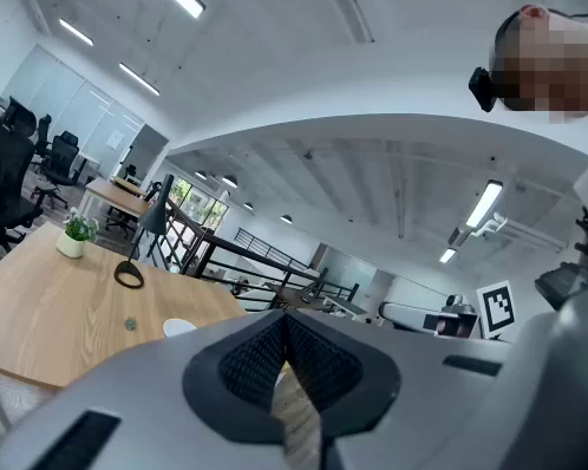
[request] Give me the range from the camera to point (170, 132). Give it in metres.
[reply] 4.004 metres.
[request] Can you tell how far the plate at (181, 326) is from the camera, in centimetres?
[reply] 59.8 centimetres.
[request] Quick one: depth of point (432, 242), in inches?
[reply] 177.9 inches.
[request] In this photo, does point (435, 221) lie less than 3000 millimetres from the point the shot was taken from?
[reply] No.
